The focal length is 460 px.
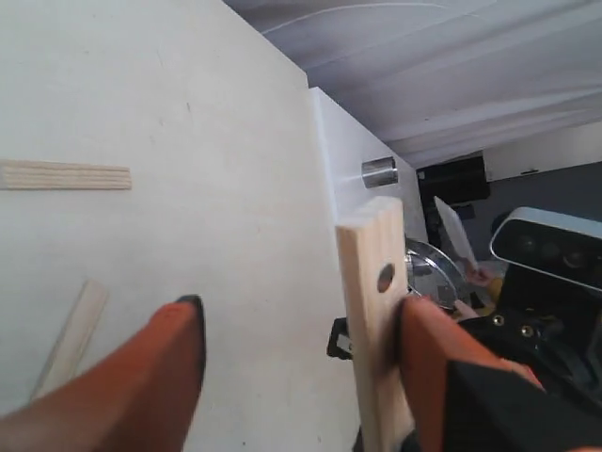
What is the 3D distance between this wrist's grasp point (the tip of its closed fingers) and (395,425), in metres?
0.035

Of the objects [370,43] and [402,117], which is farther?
[402,117]

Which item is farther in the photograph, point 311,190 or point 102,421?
point 311,190

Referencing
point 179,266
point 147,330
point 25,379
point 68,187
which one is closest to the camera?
point 147,330

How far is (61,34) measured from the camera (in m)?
0.352

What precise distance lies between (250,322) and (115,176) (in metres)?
0.235

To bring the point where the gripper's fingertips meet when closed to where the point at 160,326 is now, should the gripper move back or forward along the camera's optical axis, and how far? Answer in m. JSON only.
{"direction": "back", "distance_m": 0.023}

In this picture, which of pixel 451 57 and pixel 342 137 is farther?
pixel 451 57

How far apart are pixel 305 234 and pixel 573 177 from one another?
379.6cm

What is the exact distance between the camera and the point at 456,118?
1.555m

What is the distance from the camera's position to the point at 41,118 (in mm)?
319

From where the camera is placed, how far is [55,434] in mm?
61

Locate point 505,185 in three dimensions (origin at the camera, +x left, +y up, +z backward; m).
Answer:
(-1.728, 0.161, -3.913)

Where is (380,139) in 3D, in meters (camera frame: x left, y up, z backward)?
(-0.284, 0.229, -1.627)

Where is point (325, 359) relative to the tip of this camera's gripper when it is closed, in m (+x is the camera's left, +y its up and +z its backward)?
(-0.038, -0.202, -0.585)

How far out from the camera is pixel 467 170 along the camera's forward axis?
12.845 ft

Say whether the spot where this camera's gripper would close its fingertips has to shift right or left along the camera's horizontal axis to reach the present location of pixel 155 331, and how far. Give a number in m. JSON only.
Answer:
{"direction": "left", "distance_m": 0.031}

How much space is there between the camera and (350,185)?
1.023 meters

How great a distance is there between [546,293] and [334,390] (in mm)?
540

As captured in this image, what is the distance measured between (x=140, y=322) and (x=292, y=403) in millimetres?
284

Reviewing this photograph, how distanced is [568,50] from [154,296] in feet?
4.151

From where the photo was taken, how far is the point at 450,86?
1.308 meters

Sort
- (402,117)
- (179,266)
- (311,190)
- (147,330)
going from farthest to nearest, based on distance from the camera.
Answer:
1. (402,117)
2. (311,190)
3. (179,266)
4. (147,330)

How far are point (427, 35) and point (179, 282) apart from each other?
85.5 centimetres

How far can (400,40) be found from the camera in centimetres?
103.1

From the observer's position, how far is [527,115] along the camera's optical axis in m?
1.652

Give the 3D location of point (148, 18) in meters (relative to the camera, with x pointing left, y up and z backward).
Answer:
(0.150, 0.184, -0.461)
